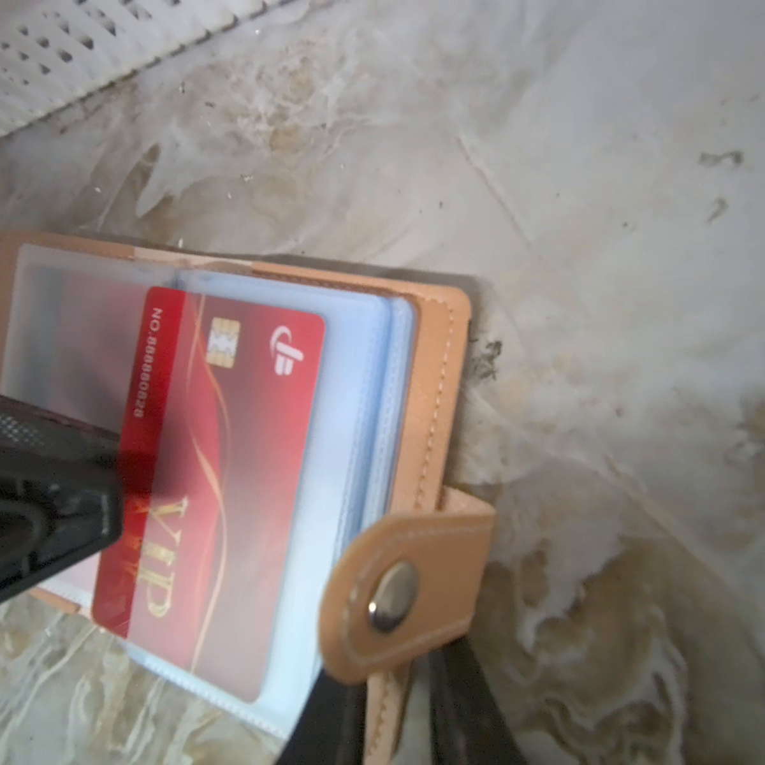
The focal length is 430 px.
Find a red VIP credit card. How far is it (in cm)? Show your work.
Position in the image: (227, 357)
Opposite edges: (174, 663), (237, 300)
Span in the image = sqrt((237 - 174)^2 + (663 - 300)^2) = 368 px
Real span: about 8.6 cm
Depth = focal length * real span / span in the image = 430 * 8.6 / 368 = 10.0 cm
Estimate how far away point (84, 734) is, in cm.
12.8
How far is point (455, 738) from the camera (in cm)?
6.2
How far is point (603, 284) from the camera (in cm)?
9.0
